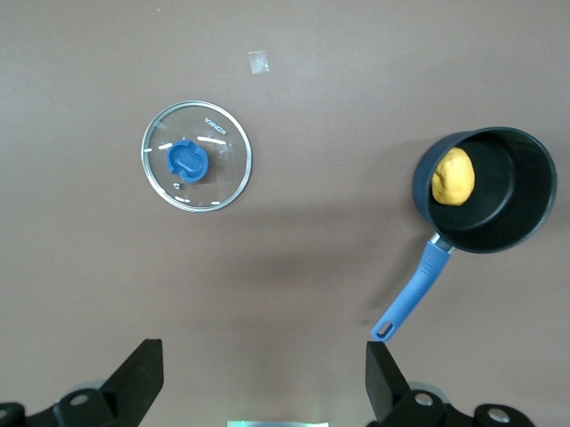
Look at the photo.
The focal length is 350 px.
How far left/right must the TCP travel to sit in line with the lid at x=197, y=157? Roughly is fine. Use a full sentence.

The horizontal offset in the image from the tool tip to the lid at x=197, y=157 is 12 centimeters to the left.

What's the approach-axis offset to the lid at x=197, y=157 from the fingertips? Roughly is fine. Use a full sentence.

Moving straight along its axis, the tool tip reaches the level of the lid at x=197, y=157 after 34 centimeters.

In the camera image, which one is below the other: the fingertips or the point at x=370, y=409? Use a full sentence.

In the camera image, the point at x=370, y=409 is below the fingertips.

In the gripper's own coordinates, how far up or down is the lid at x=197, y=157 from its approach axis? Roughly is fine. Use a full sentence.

To bring the jaws onto the lid at x=197, y=157 vertically in the wrist view, the gripper should travel 12 centimeters up.

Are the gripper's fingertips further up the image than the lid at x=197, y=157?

No.

